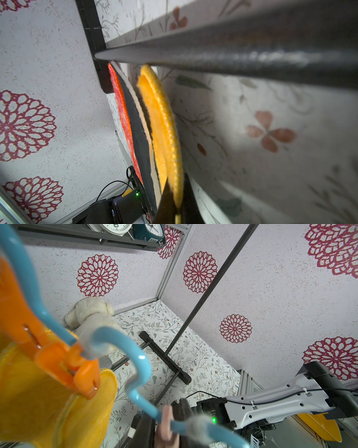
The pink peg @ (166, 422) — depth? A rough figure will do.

0.07 m.

